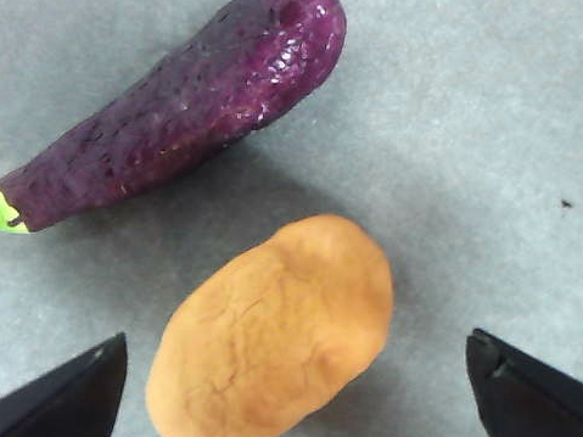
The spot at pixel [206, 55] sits 19.8 cm from the camera.
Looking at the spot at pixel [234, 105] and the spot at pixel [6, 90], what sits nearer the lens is the spot at pixel [234, 105].
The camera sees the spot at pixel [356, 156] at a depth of 21.7 cm.
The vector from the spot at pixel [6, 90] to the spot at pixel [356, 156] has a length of 16.6 cm.
